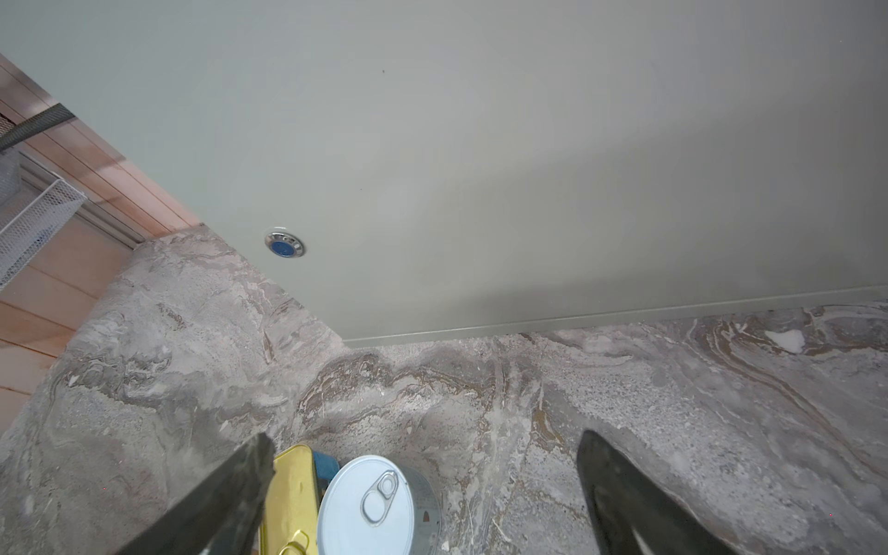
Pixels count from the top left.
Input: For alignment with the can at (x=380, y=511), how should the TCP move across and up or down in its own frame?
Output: left 2.7 centimetres, down 14.8 centimetres
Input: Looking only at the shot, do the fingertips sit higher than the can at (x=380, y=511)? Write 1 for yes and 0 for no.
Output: 1
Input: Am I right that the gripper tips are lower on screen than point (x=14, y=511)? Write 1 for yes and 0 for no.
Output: 0
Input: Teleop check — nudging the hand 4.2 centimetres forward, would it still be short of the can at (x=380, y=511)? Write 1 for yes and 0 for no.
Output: 1
